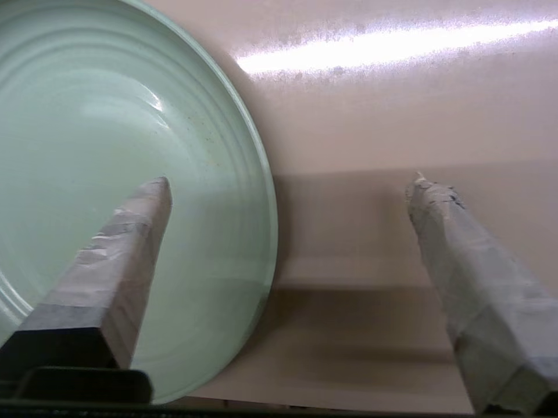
- Find the real distance, not the image one, between the surface at (198, 105) and the surface at (498, 80). Give it in centimetres. Reply in plain English.
- A string stretched from the surface at (198, 105) to the surface at (498, 80) would measure 11.6 cm.
- Please tell me whether the surface at (498, 80) or the surface at (106, 159) is farther from the camera. Reply in plain English.
- In terms of distance to the camera, between the surface at (498, 80) and the surface at (106, 159) the larger belongs to the surface at (106, 159).
- If I drew a straight line from the surface at (340, 132) to the surface at (435, 353), how long would it be, in centimetres? Reply in plain English.
- The 3D distance between the surface at (340, 132) and the surface at (435, 353) comes to 10.3 cm.
- depth of the surface at (198, 105)
Give it in centimetres. Reply in plain English.
- Looking through the camera, the surface at (198, 105) is about 16.1 cm away.
- Now find how far the surface at (545, 121) is from the surface at (106, 159). Give it in centimetres. Reply in plain English.
- In the real scene, the surface at (106, 159) and the surface at (545, 121) are separated by 18.1 cm, point to point.
- Please report the distance between the lens and the surface at (545, 121). Give it in centimetres. Reply in plain English.
- The surface at (545, 121) sits 13.8 cm from the camera.
